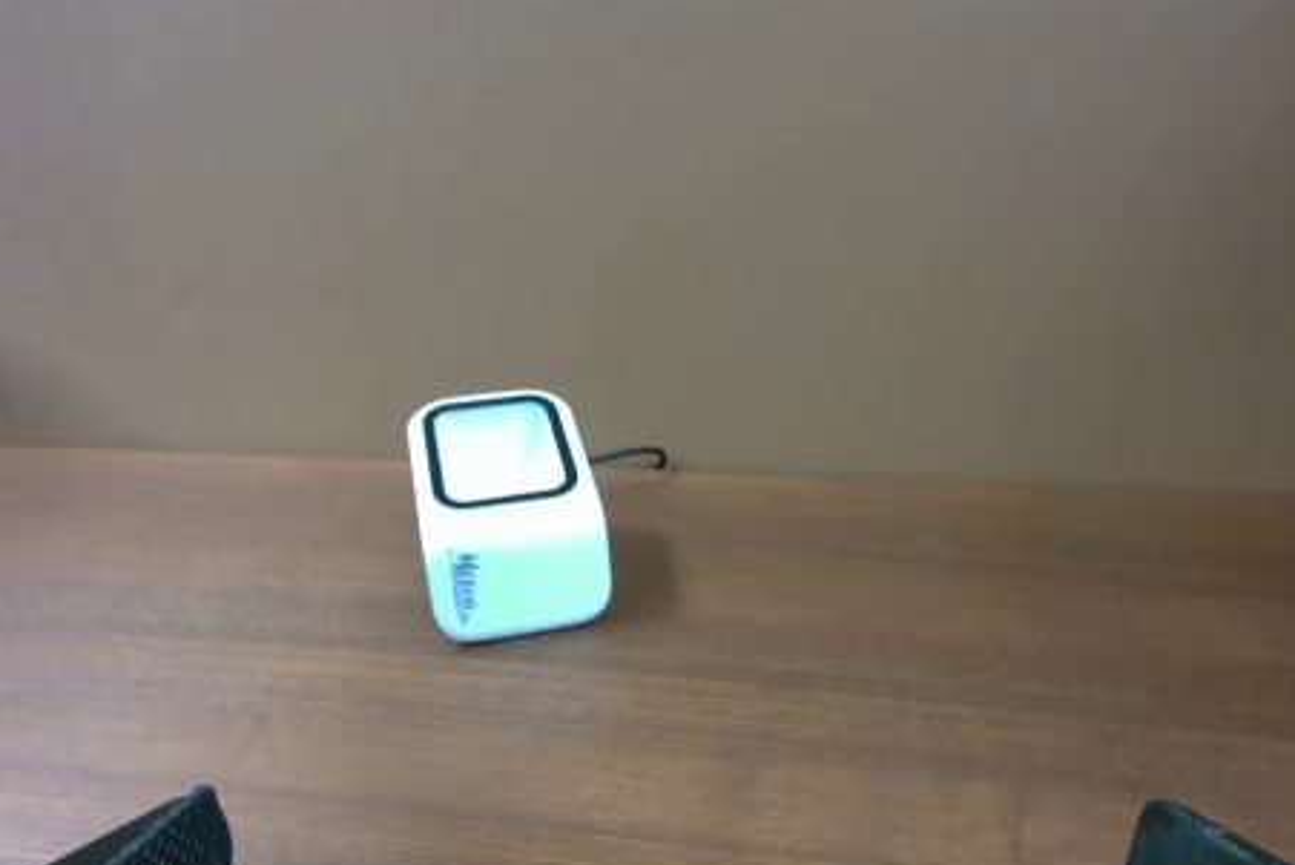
Q: Tell me the width of the white barcode scanner at 509,507 in the real world.
A. 8.6 cm B. 2.9 cm C. 5.0 cm
A: A. 8.6 cm
Q: What is the distance between the camera and the white barcode scanner at 509,507?
A. 74.2 cm B. 45.4 cm
A: B. 45.4 cm
